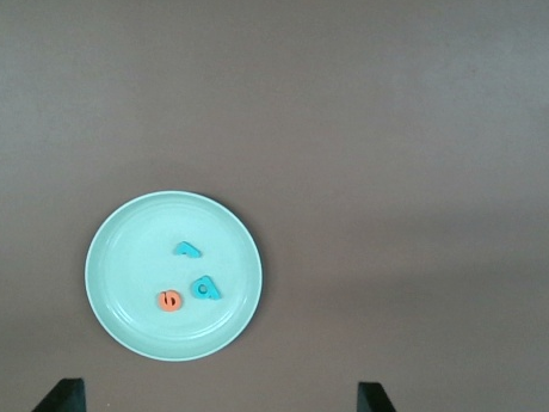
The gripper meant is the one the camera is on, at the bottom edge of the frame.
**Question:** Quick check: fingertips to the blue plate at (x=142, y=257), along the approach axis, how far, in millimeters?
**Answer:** Approx. 376 millimeters.

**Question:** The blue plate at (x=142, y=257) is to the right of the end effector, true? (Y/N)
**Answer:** N.

